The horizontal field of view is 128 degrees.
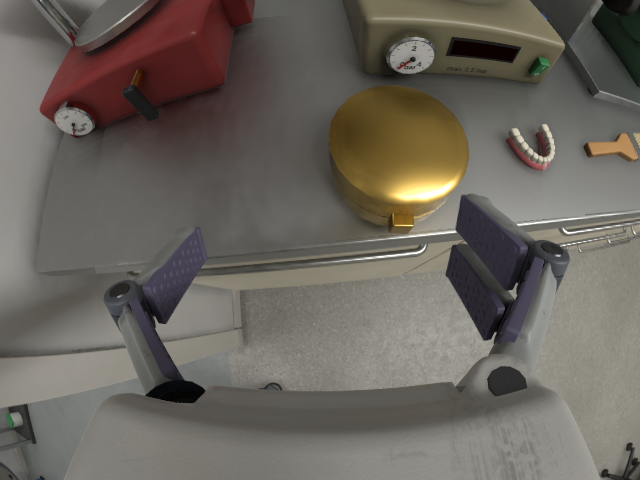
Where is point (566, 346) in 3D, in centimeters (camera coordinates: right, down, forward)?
(117.6, 50.8, 94.3)

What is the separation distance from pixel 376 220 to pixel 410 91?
10.6 cm

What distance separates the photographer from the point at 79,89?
21.5 cm

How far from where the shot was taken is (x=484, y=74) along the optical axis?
0.251 m

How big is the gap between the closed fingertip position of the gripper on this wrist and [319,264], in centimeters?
18.2

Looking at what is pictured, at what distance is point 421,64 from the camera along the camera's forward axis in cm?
23.1

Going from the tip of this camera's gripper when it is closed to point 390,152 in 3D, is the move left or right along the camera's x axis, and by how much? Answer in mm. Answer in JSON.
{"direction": "right", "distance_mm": 43}

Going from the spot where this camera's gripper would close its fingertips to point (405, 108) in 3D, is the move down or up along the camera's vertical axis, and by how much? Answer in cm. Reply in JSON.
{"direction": "up", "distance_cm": 9.7}

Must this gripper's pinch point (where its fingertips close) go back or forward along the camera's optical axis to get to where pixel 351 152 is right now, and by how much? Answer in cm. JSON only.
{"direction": "forward", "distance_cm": 5.4}

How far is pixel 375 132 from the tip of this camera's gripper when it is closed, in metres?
0.100

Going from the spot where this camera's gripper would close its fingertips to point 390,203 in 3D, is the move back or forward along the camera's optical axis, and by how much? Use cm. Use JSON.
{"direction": "forward", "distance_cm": 4.9}

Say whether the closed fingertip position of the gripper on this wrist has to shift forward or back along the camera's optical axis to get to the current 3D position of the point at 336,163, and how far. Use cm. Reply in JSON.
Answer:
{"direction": "forward", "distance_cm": 5.7}

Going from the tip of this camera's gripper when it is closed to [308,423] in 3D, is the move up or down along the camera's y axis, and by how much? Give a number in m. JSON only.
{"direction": "down", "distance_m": 0.025}

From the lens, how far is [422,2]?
19.6 centimetres

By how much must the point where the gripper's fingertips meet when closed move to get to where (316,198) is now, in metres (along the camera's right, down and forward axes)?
(-0.007, -0.035, 0.113)

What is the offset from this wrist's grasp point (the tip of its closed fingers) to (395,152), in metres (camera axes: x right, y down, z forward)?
(0.047, -0.059, 0.052)

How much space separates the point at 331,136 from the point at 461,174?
95mm

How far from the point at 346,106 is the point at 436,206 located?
98 mm

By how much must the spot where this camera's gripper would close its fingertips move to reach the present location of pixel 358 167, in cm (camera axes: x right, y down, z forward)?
(2.1, -4.7, 5.1)

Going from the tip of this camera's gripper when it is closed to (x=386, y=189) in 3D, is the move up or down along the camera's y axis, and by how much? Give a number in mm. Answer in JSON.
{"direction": "up", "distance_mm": 32}
